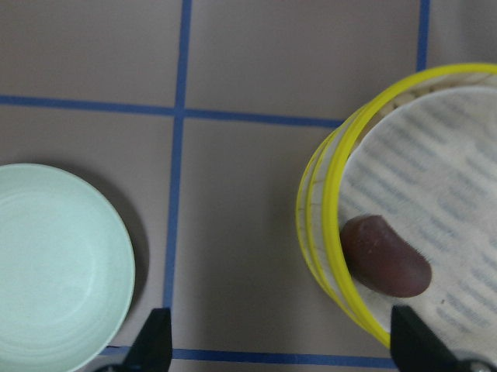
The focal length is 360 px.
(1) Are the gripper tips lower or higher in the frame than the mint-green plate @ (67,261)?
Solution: lower
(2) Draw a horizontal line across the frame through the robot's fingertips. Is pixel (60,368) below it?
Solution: yes
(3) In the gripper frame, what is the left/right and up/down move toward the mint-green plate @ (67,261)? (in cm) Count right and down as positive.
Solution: (-19.0, 3.5)
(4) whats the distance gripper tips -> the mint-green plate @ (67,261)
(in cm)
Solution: 26.9
